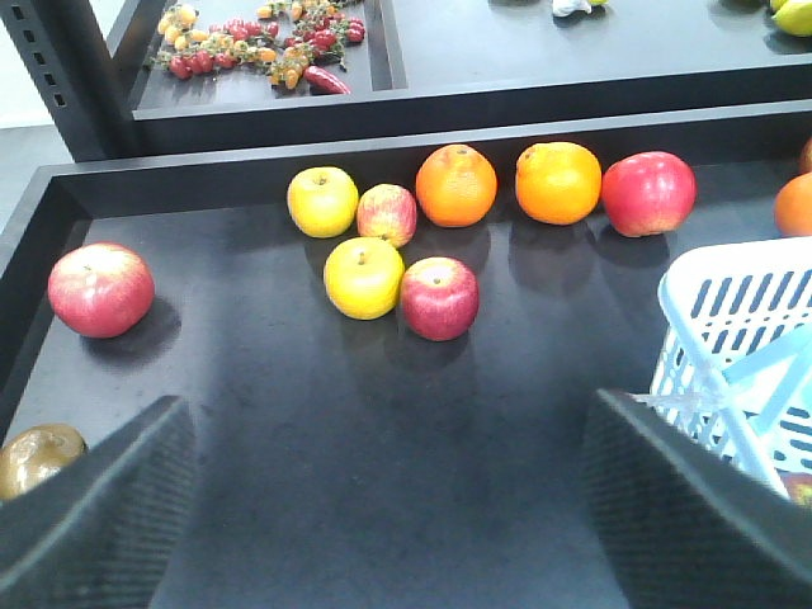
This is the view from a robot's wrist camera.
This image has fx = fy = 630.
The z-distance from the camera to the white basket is 15.3 in.
